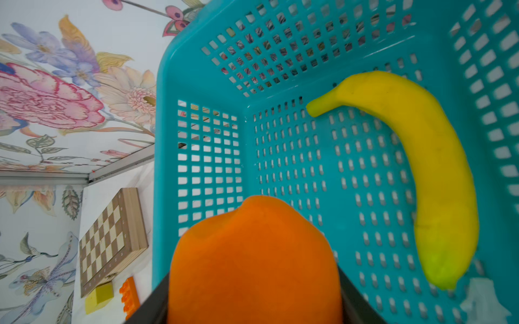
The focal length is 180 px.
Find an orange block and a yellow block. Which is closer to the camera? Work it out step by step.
Orange block: pixel (129, 297), depth ≈ 33.7 cm
Yellow block: pixel (99, 294), depth ≈ 37.5 cm
Compare the depths: 33.7 < 37.5
Closer: orange block
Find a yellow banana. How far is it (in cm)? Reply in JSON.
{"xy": [438, 173], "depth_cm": 11.4}
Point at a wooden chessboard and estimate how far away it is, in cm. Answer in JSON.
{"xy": [112, 238], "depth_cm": 35.8}
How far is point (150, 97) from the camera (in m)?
0.263
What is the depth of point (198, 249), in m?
0.064
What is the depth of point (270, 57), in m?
0.180
